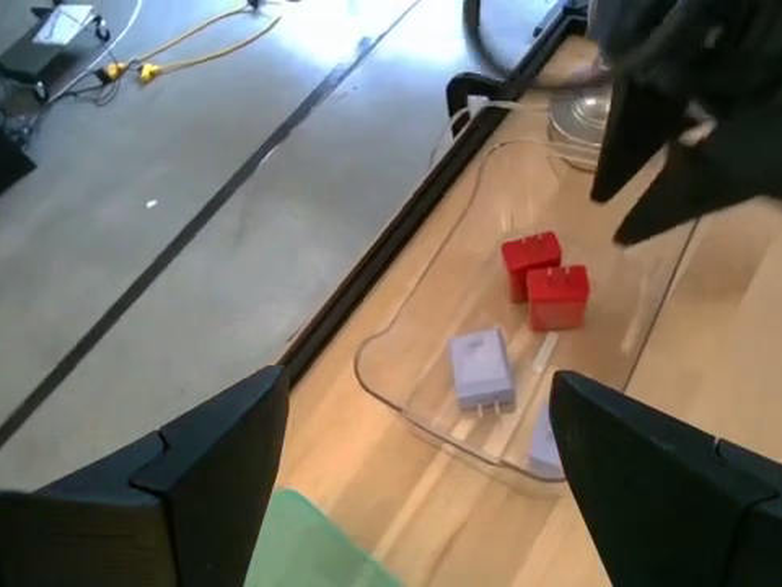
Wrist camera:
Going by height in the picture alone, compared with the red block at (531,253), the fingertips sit lower.
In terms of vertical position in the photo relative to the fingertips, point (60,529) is further down.
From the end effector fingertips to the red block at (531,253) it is 351mm.
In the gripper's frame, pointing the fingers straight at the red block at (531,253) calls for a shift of 123mm to the right and 58mm down.
